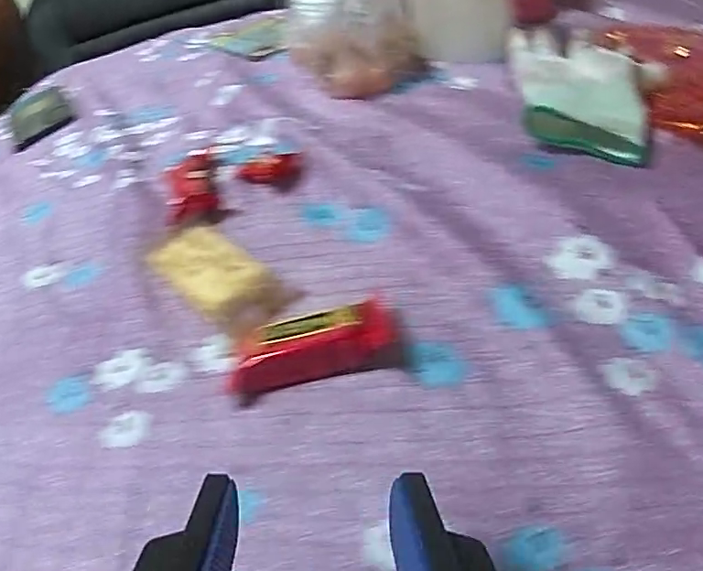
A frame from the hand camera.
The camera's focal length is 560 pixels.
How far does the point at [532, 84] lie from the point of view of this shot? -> It's roughly 33.8 cm from the lens.
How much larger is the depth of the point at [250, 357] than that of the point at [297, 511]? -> Around 3.7 cm deeper.
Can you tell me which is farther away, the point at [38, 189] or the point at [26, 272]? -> The more distant is the point at [38, 189].
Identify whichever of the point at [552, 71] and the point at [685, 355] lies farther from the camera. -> The point at [552, 71] lies farther out.
